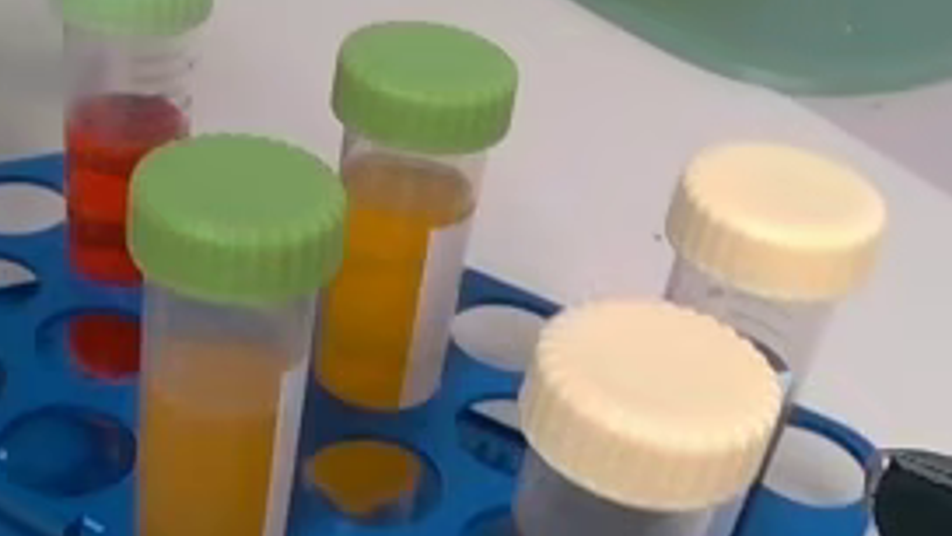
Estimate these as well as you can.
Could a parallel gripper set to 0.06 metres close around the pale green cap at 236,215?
Yes.
